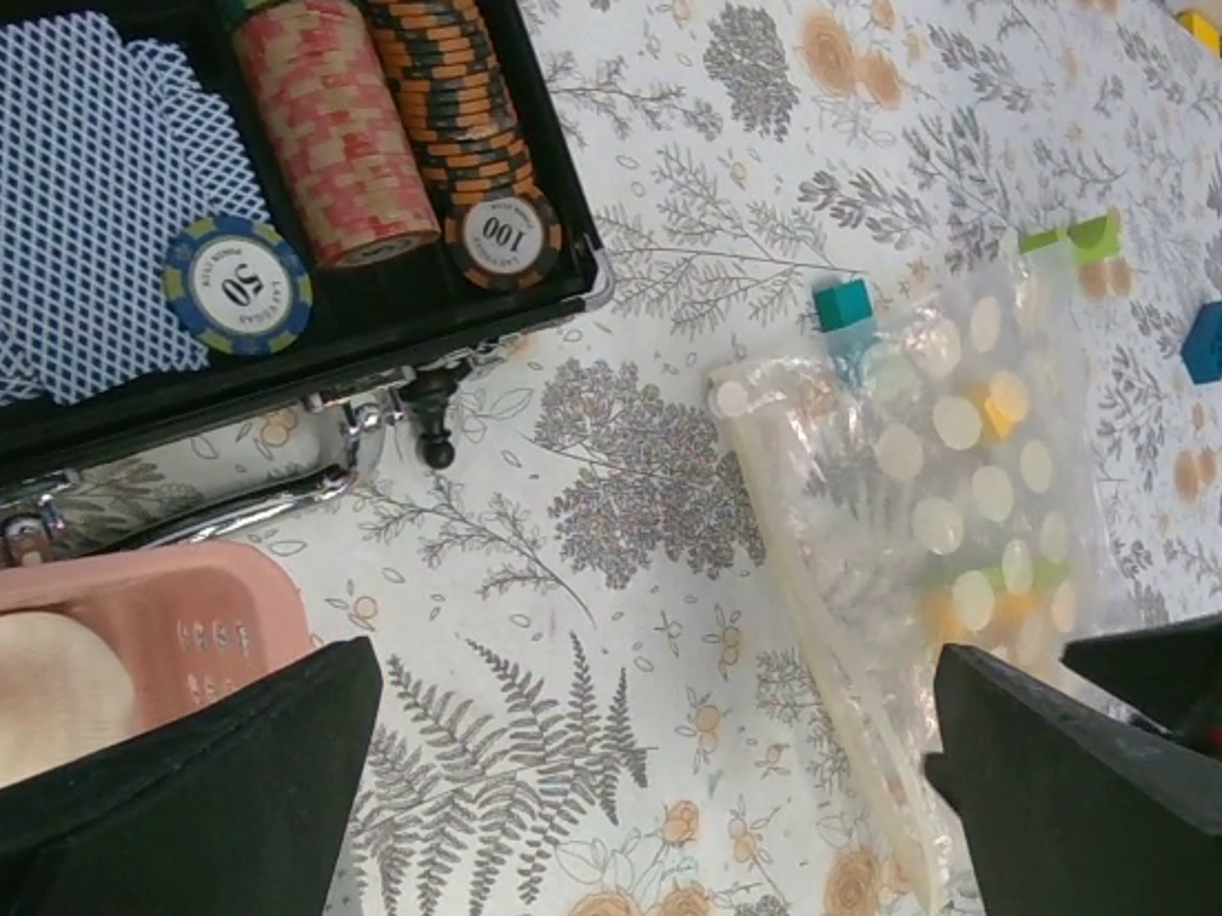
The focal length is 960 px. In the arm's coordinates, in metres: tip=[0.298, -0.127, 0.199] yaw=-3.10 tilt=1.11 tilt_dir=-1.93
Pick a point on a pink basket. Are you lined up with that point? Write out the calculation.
Pink basket: pixel (194, 608)
Where the gripper would land if lowered straight down: (277, 648)
Offset right in the image ≈ -0.035 m
Offset up in the image ≈ 0.011 m
Image right, in the arm's axes = (cos(yaw), sin(yaw)) = (cos(-3.10), sin(-3.10)) = (-0.999, -0.042)
Image up, in the arm's axes = (-sin(yaw), cos(yaw)) = (0.042, -0.999)
Move = offset right · image right + offset up · image up = -0.035 · (-0.999, -0.042) + 0.011 · (0.042, -0.999) = (0.035, -0.010) m
New position = tip + move = (0.298, -0.127) + (0.035, -0.010) = (0.333, -0.137) m
Length of the move = √(0.035² + (-0.010)²) = 0.036 m
Lined up (within 0.02 m)? 0.036 ≥ 0.02, so no
